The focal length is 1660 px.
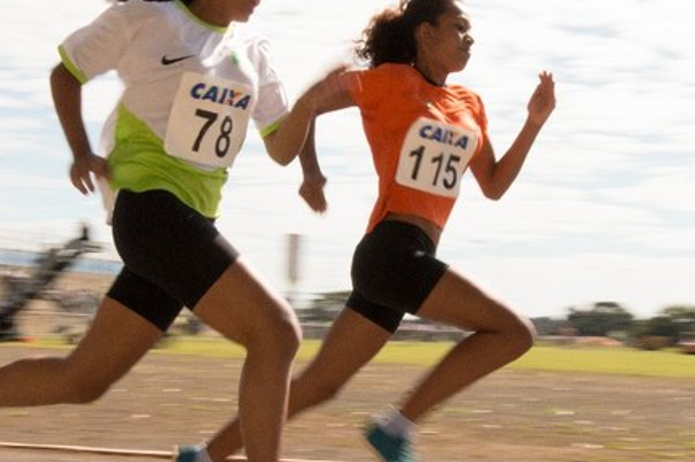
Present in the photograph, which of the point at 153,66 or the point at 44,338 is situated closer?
the point at 153,66

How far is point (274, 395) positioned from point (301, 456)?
4.35m

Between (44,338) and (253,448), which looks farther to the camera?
(44,338)

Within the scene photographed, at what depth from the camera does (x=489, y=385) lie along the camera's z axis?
19.9 m

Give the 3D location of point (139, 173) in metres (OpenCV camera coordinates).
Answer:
(-0.66, -0.18, 5.27)

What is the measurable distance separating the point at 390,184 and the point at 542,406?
374 inches

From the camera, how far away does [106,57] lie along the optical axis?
5.44 meters

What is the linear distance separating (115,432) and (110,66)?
19.2 ft

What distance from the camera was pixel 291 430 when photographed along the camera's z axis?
446 inches

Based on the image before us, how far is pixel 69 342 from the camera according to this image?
124 feet

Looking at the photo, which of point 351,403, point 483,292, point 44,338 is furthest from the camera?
point 44,338

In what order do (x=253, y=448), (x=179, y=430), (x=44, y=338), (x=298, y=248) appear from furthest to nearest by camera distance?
1. (x=44, y=338)
2. (x=298, y=248)
3. (x=179, y=430)
4. (x=253, y=448)

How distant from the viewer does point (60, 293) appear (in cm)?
4646

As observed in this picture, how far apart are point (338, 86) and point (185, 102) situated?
0.88 meters

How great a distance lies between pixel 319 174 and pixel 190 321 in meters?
44.9

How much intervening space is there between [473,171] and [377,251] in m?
0.76

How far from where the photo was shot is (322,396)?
6.23 metres

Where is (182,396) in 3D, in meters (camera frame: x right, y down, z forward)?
(-1.56, 1.57, 15.65)

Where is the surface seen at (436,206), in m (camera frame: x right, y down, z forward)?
(0.34, -0.09, 6.26)

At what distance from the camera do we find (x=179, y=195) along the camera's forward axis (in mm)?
5235

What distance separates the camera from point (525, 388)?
19.3 metres

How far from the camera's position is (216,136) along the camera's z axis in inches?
208

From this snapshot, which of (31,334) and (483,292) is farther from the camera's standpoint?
(31,334)
